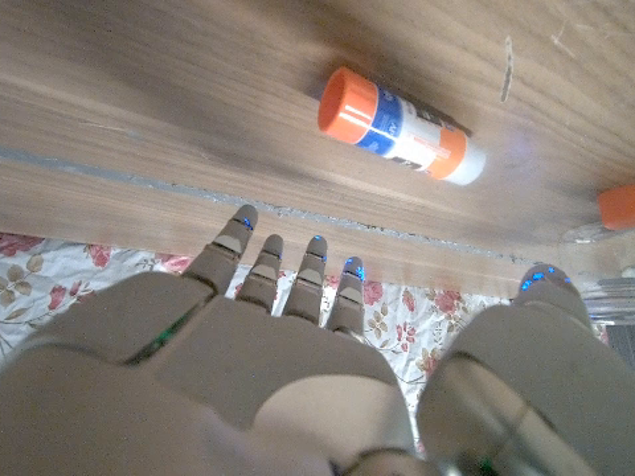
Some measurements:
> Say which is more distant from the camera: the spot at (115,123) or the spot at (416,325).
spot at (416,325)
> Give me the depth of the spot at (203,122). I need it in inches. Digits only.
6.9
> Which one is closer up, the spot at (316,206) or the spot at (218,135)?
spot at (218,135)
